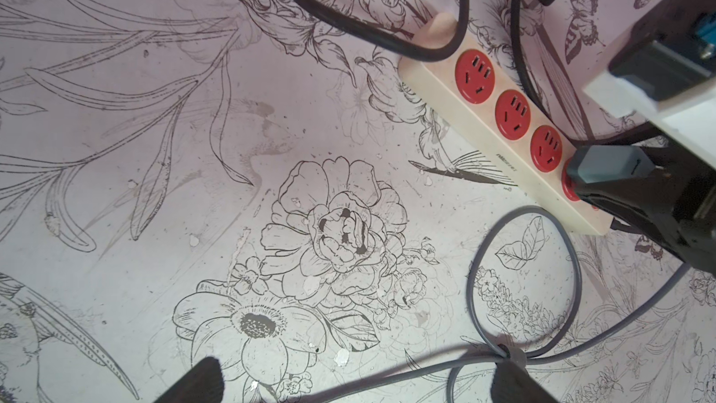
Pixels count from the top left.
(1) What depth does the camera see the cream power strip @ x=463, y=84 at? Use millimeters. Roughly is fine. Answer in JSON.
Solution: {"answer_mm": 218}
(2) Is the cream power strip @ x=463, y=84 to the gripper's left or to its right? Answer in JSON.
Solution: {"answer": "right"}
